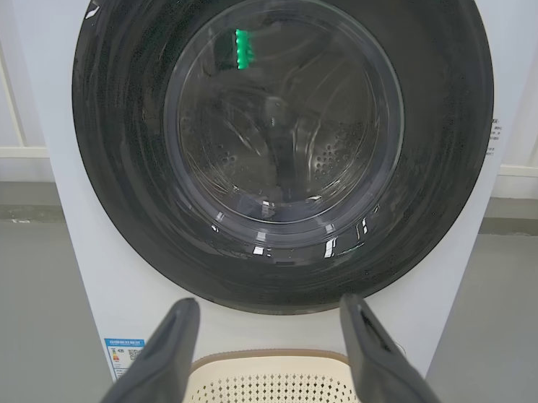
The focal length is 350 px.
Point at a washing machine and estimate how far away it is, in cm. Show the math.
Location: (276, 124)
Endpoints: (56, 184), (492, 184)
Apparent span = 492 - 56 = 436 px
Real span ≈ 56.8 cm
Distance = focal length * real span / apparent span = 350 * 56.8 / 436 = 45.6 cm
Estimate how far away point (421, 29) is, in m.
0.350
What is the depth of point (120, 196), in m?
0.422
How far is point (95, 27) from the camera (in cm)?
33.7
